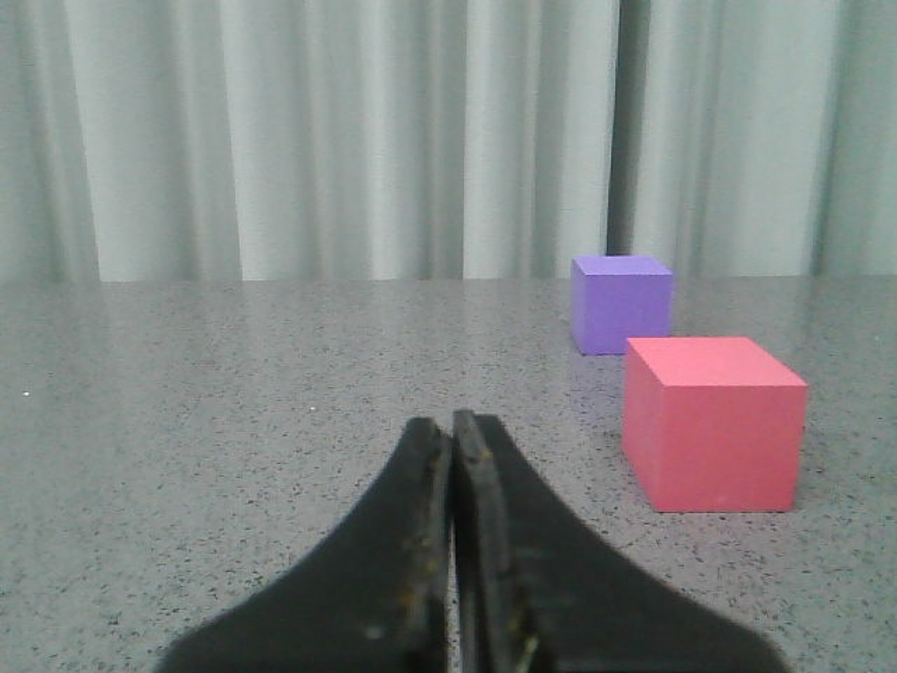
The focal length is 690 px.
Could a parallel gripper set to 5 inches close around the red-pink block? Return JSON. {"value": true}
